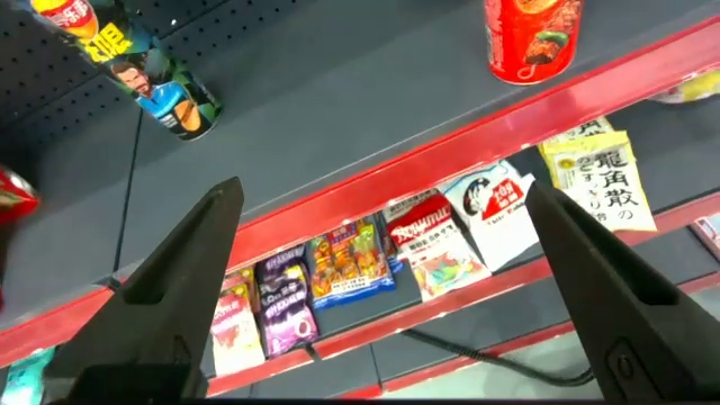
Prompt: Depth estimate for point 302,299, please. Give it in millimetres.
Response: ~722 mm.

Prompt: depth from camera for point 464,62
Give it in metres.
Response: ~0.332 m.

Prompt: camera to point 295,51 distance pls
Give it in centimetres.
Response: ~44.2 cm.

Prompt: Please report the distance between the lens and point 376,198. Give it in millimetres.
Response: ~328 mm.

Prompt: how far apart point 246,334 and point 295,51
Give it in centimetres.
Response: ~54.6 cm.

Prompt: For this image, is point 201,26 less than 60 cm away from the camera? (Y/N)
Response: Y.

